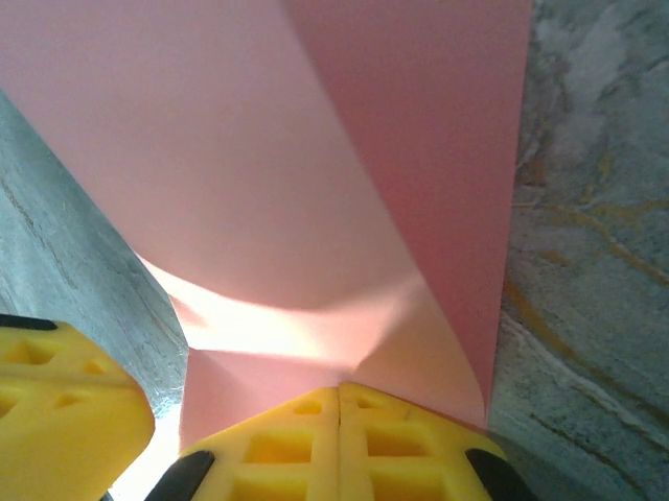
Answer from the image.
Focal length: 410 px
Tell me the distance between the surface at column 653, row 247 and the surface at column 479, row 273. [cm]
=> 2.3 centimetres
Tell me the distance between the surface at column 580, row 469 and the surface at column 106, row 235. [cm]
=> 16.8 centimetres
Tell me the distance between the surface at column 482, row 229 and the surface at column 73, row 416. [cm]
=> 8.6 centimetres
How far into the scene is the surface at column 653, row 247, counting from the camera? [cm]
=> 4.9 centimetres
